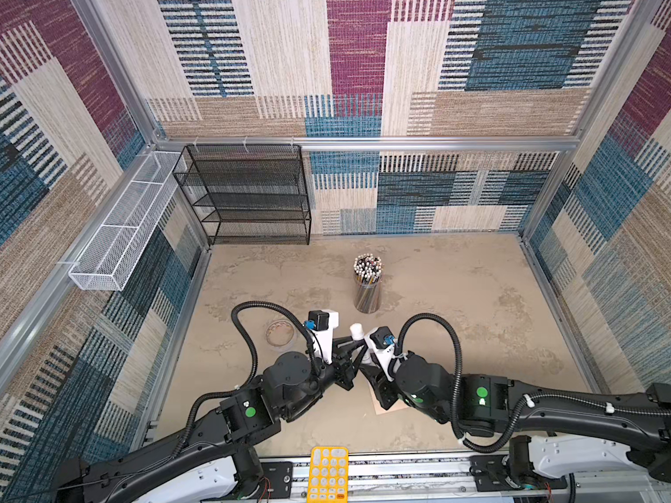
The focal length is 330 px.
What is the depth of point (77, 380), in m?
0.693
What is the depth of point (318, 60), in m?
0.797
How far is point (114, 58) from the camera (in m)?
0.769
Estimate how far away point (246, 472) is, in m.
0.639
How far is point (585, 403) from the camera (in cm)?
45.3
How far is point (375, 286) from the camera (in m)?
0.929
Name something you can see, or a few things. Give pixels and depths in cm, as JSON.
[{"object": "aluminium front rail", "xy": [442, 474], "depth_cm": 76.7}, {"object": "yellow calculator", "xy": [327, 493], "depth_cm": 71.9}, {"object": "metal cup of pencils", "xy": [367, 268], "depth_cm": 89.0}, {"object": "black wire shelf rack", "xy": [239, 194], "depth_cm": 111.5}, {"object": "white wire mesh basket", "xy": [104, 262], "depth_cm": 71.3}]
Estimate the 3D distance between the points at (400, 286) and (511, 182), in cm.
50.1
